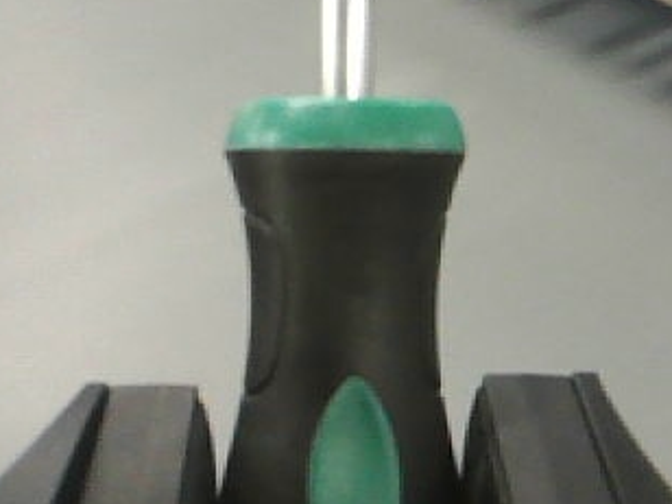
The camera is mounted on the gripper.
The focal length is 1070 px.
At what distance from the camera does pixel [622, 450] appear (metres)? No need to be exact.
Somewhere near 0.10m.
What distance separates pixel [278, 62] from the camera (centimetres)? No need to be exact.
Maybe 221cm.
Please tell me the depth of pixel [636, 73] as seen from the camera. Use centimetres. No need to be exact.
209cm.
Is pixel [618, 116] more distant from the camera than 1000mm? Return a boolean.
True
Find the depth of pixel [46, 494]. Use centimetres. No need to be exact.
Around 9cm.
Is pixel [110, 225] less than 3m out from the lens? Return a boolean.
True
